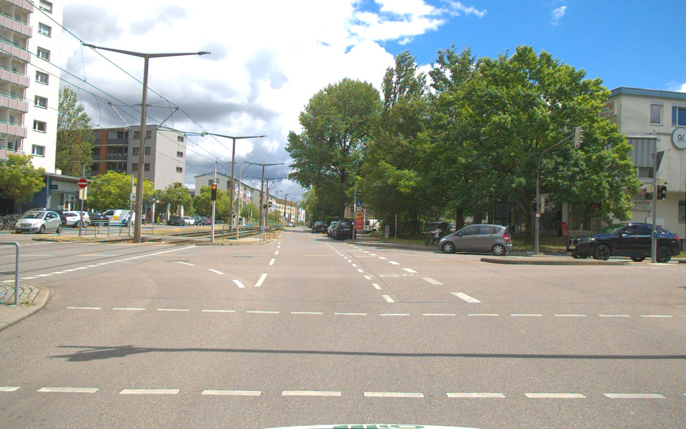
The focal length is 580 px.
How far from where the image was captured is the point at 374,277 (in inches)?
588

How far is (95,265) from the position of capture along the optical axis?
56.3 ft

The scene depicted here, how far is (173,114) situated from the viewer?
30.8 meters

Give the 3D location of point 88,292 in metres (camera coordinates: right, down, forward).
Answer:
(-4.89, 1.46, 10.83)

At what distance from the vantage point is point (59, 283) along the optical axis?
39.9 ft

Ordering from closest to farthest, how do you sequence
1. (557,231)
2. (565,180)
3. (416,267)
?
(416,267) → (565,180) → (557,231)

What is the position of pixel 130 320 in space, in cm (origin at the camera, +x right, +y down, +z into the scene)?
(-305, 145, 808)

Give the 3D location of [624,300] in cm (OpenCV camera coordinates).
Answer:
(522, 161, 1095)

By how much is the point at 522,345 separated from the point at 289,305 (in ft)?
14.0

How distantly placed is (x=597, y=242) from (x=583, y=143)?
37.6ft

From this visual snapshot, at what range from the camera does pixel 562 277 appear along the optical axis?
49.6ft

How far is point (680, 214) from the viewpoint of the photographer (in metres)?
42.7

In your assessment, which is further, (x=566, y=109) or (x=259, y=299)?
(x=566, y=109)

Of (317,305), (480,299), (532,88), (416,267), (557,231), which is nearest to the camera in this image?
(317,305)

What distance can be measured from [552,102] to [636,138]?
28.0 feet

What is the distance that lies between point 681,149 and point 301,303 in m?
39.7

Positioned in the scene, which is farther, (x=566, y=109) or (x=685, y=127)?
(x=685, y=127)

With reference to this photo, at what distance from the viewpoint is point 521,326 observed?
26.5 ft

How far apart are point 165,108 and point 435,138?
22349mm

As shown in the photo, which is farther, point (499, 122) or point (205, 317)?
point (499, 122)

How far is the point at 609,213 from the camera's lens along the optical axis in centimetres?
4100

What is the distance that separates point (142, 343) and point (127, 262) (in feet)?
38.8

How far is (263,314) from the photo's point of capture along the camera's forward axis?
29.1ft
